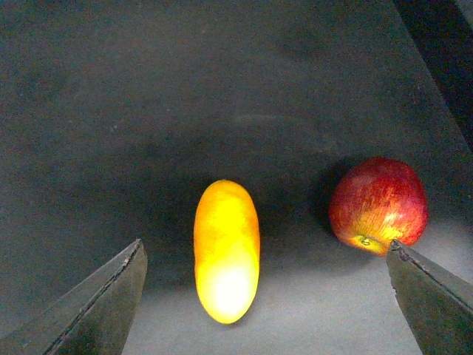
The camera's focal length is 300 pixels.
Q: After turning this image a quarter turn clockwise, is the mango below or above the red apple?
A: above
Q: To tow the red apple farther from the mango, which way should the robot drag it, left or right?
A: right
